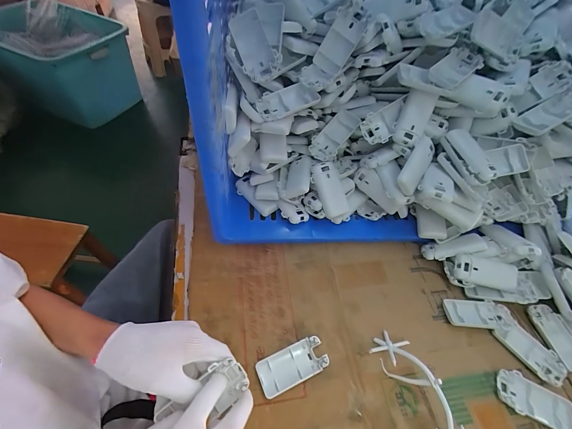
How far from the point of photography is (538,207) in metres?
0.435

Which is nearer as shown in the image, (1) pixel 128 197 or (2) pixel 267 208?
(2) pixel 267 208

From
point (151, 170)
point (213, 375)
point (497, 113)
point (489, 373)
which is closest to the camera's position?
point (213, 375)

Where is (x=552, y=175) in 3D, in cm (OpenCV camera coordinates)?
(42.1, -6.1, 43.0)

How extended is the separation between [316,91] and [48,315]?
1.467 ft

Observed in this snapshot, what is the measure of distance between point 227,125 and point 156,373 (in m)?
0.319

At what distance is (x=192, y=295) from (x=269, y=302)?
0.407ft

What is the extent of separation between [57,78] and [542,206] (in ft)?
5.993

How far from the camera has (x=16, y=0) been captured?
1509 millimetres

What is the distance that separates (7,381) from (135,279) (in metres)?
0.356

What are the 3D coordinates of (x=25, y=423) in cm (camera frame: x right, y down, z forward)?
(-22.8, 18.3, 23.7)

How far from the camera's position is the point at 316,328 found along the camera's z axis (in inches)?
16.10

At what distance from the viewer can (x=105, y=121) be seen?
154.3 cm

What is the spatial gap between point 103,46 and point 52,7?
1.177 feet

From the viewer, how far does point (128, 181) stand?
187.4cm

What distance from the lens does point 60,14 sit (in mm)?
1524

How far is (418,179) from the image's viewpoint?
0.427 m

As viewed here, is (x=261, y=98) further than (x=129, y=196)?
No

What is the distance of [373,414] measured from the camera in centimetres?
34.9

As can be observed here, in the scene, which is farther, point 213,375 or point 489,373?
point 489,373

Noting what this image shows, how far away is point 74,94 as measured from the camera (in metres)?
1.361

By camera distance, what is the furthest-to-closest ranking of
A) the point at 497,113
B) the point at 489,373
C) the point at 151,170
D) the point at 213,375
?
the point at 151,170 > the point at 497,113 > the point at 489,373 > the point at 213,375

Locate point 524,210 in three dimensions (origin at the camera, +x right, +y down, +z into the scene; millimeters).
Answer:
(372, -5, 426)
